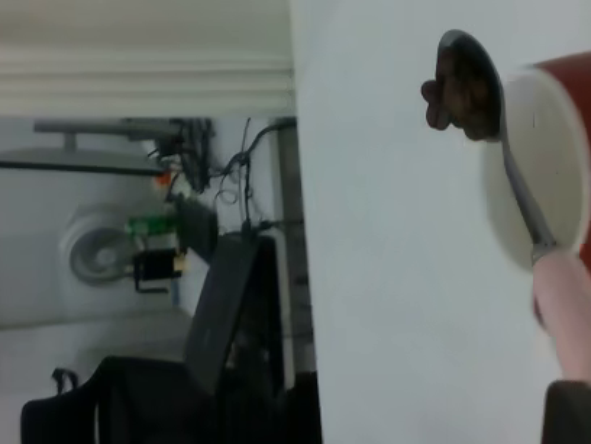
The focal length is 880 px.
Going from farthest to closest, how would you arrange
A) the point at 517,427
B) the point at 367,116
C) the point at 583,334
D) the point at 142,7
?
1. the point at 142,7
2. the point at 367,116
3. the point at 517,427
4. the point at 583,334

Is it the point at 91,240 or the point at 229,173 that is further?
the point at 91,240

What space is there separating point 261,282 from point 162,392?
1.295ft

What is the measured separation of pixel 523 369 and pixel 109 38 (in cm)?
53.4

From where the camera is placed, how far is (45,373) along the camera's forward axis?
2.875 meters

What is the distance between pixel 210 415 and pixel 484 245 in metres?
1.129

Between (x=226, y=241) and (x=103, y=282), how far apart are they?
4.658 ft

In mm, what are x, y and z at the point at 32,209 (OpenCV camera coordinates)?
(-839, -40, 2821)

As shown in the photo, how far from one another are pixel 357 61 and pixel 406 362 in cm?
24.8

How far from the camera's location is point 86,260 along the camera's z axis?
2.811m

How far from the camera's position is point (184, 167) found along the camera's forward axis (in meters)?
2.010

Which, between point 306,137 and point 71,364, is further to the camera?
point 71,364

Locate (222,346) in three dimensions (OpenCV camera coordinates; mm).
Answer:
(-113, 192, 1366)

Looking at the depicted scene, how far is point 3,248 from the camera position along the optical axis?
9.232ft

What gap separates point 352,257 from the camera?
782 millimetres

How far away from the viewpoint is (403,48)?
0.633 m

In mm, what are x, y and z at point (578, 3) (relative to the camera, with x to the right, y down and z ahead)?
(137, -106, 427)

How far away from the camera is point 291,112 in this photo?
0.953m

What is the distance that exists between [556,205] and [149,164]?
1.550 m

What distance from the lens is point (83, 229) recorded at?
276.8cm

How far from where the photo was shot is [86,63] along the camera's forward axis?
852 millimetres

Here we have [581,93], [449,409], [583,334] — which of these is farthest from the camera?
[449,409]
